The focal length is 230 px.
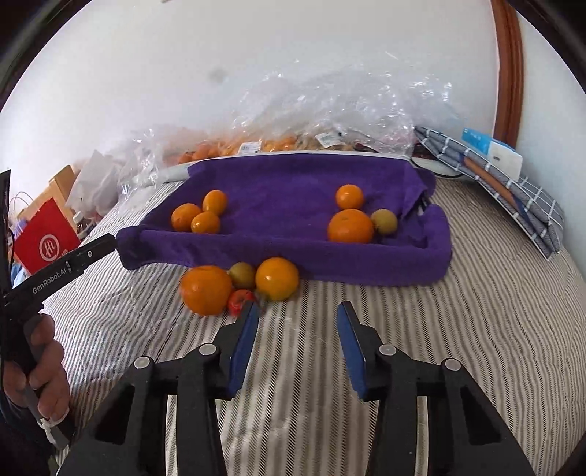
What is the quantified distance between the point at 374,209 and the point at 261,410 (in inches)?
9.10

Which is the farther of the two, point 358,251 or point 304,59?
point 304,59

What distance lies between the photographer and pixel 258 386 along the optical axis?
0.128 metres

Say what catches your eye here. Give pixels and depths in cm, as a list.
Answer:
- striped bedcover (476,312): 14.3 cm
- purple towel (293,183): 31.7 cm

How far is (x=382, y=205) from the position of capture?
0.253 m

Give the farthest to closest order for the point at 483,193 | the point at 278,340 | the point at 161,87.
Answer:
1. the point at 161,87
2. the point at 483,193
3. the point at 278,340

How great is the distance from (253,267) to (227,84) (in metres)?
0.459

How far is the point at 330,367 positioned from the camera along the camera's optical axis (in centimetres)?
13.4

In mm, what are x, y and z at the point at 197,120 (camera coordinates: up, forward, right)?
(319, 458, -245)

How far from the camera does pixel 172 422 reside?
0.335 feet

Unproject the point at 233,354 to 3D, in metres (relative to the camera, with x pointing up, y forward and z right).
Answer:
(-0.039, 0.075, -0.023)

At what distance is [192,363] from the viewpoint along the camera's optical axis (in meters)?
0.066

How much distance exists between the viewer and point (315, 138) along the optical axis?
384 mm

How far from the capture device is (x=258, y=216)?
0.873ft

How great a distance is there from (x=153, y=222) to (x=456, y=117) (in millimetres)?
448

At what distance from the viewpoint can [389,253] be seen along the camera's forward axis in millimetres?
160

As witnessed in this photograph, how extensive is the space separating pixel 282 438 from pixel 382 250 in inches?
5.81

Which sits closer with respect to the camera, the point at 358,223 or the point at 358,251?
the point at 358,251
